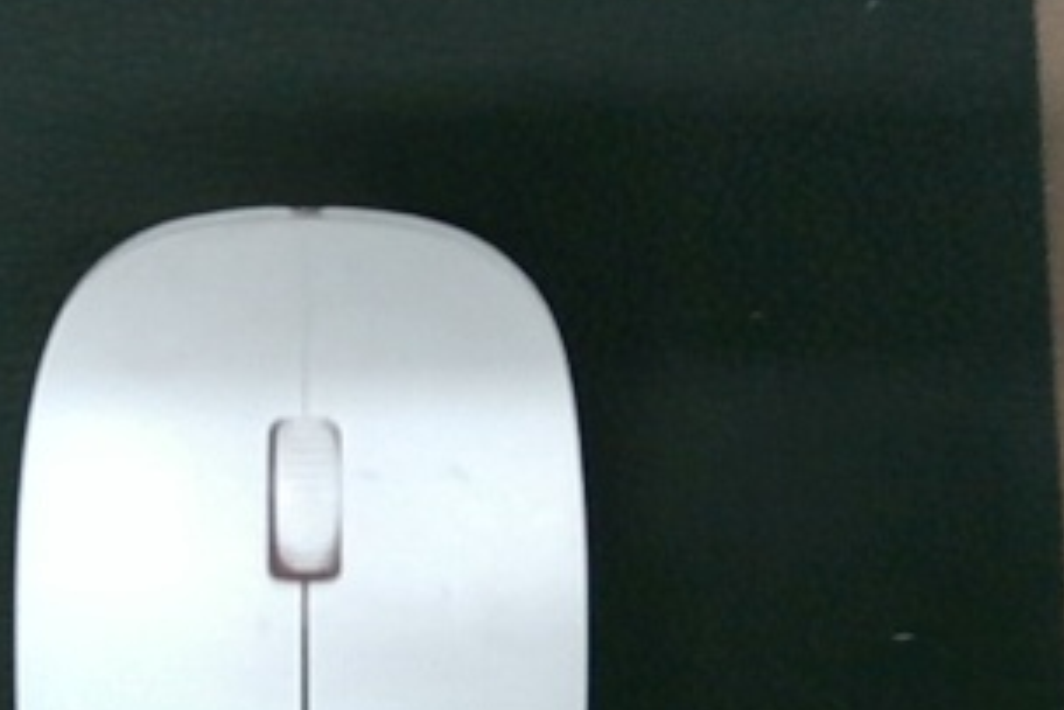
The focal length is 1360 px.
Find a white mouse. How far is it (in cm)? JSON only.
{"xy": [302, 592], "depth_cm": 13.5}
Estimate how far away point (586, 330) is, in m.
0.16
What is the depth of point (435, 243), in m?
0.14
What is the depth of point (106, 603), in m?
0.13
